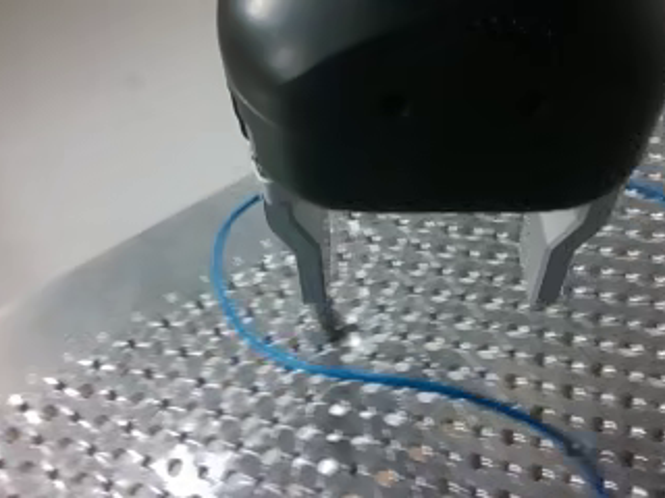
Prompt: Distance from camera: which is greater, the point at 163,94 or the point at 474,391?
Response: point at 163,94

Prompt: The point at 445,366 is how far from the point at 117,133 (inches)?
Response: 10.1

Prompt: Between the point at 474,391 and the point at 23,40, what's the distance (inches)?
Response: 15.6

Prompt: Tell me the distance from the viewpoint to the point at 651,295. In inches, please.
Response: 12.8

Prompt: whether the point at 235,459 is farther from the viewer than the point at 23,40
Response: no

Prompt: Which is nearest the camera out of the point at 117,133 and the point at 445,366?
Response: point at 445,366

